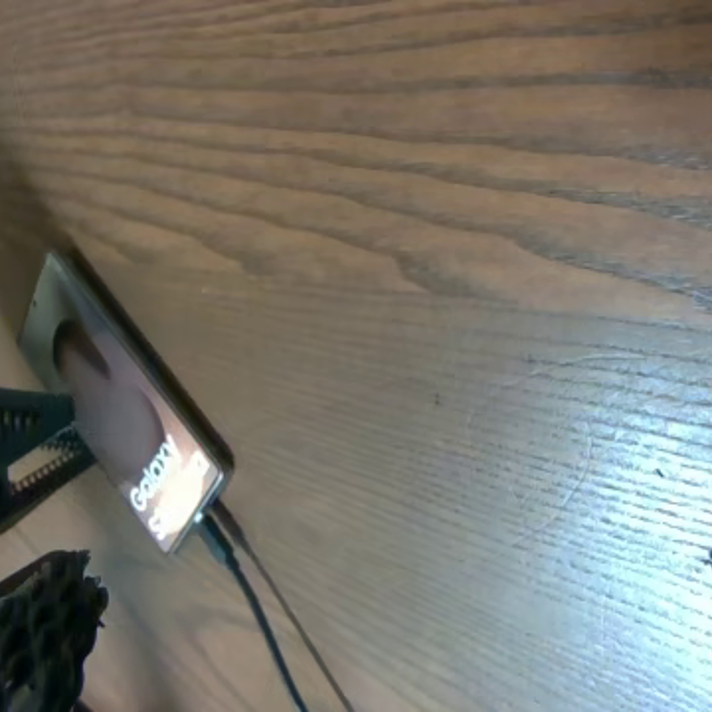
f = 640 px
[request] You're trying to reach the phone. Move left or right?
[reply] It's left for the phone.
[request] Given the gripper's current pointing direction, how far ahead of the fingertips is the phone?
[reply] Estimated 20.3 cm.
